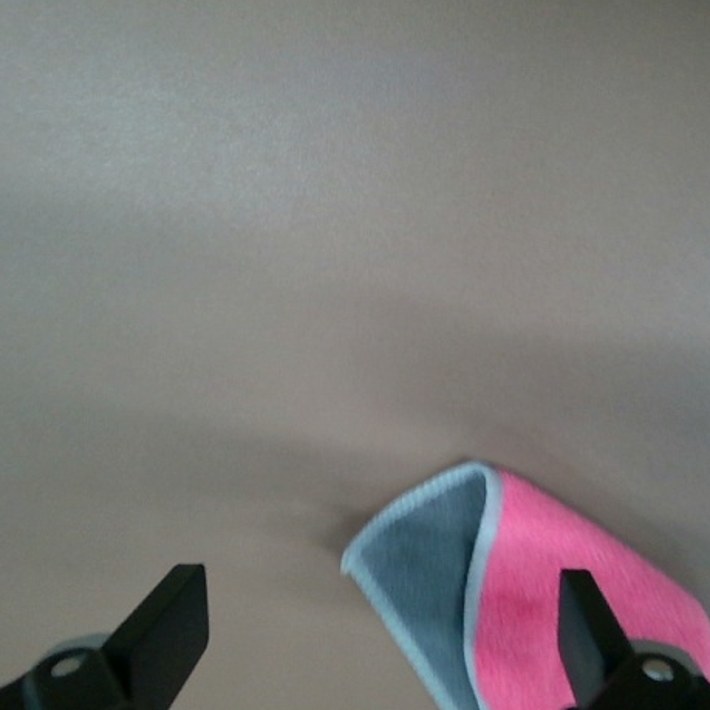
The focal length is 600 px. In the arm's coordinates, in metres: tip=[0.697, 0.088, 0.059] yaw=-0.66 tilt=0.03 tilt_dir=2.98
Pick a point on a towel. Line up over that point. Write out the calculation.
Towel: at (460, 562)
Spot straight below the gripper: (402, 502)
Gap right in the picture: about 0.022 m
Gap up in the picture: about -0.025 m
Picture right, in the arm's axes = (cos(yaw), sin(yaw)) = (cos(-0.66), sin(-0.66)) = (0.790, -0.613)
Picture up, in the arm's axes = (-sin(yaw), cos(yaw)) = (0.613, 0.790)
Move = gap right * picture right + gap up * picture up = 0.022 * (0.790, -0.613) + (-0.025) * (0.613, 0.790) = (0.002, -0.033) m
New position = tip + move = (0.697, 0.088) + (0.002, -0.033) = (0.699, 0.055) m
Length of the move = sqrt(0.002^2 + (-0.033)^2) = 0.033 m
Lined up to begin with (within 0.02 m)? 0.033 >= 0.02, so no
